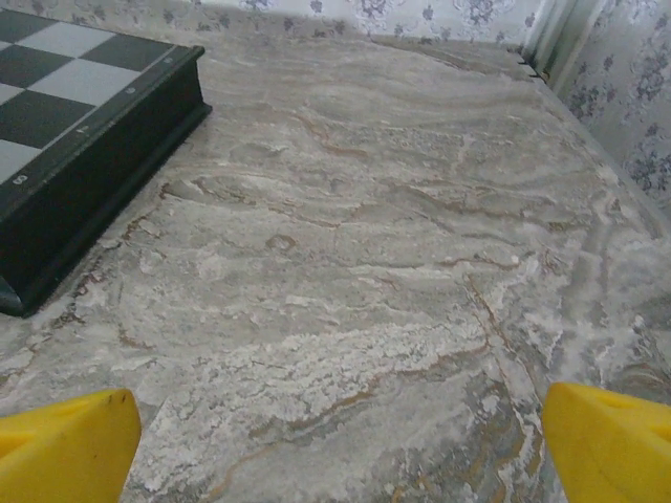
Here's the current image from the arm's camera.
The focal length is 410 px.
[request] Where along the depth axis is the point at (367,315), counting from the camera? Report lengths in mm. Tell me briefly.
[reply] The point at (367,315) appears at a camera distance of 185 millimetres.
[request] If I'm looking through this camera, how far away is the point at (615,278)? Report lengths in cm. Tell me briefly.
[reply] From the viewpoint of this photo, the point at (615,278) is 21.6 centimetres away.
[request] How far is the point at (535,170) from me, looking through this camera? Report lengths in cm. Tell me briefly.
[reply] In this image, the depth of the point at (535,170) is roughly 27.5 centimetres.
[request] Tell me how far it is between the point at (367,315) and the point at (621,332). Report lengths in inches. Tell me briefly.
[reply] Straight-line distance, the point at (367,315) to the point at (621,332): 4.8 inches.
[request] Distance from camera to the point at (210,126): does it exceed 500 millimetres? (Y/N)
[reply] N.
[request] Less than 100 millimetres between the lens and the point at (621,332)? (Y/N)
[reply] N.
